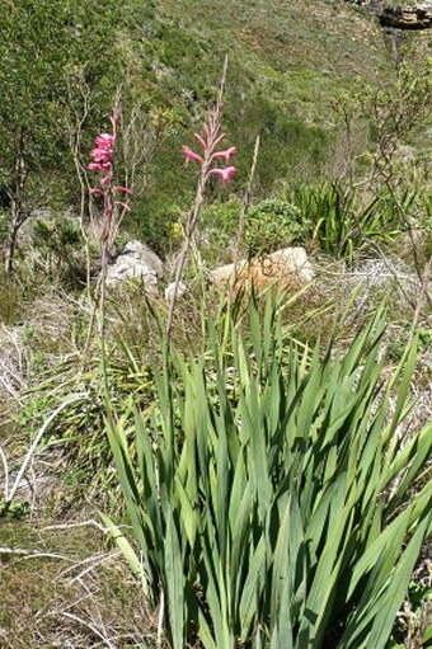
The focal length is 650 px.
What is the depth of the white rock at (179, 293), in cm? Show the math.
Edges: (164, 290), (185, 290)
Real span ≈ 13.3 cm
Apparent span = 185 - 164 = 21 px
Distance = focal length × real span / apparent span = 650 × 13.3 / 21 = 411.7 cm
